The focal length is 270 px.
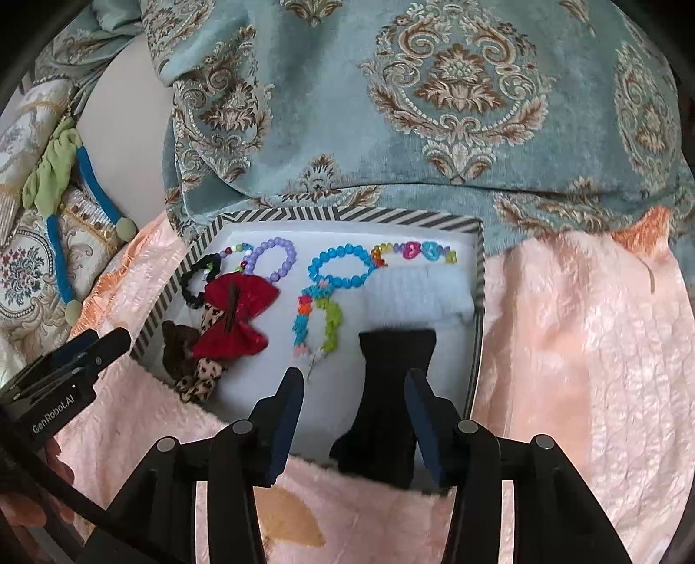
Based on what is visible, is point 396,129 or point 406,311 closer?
point 406,311

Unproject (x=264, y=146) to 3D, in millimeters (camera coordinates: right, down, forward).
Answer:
(-117, -221, 305)

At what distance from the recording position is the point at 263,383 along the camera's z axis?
0.698 ft

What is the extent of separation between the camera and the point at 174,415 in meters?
0.21

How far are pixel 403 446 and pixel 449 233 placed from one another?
0.644 ft

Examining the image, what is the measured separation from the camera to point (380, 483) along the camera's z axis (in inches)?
4.96

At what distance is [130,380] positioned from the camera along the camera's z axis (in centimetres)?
23.5

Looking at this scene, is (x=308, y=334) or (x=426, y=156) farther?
(x=426, y=156)

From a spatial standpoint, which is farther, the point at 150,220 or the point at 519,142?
the point at 150,220

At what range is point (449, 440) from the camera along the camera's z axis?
71 mm

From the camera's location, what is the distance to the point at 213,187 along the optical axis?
1.149ft

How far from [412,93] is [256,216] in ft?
0.79

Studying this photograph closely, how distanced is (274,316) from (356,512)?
7.30 inches

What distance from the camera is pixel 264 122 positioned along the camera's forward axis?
0.27 m

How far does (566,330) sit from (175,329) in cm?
36.7

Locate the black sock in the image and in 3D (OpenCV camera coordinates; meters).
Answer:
(391, 378), at (0.025, 0.044, 0.162)

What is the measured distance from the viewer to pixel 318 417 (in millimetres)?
189

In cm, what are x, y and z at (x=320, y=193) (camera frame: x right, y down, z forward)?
(-3.7, -14.1, 30.8)
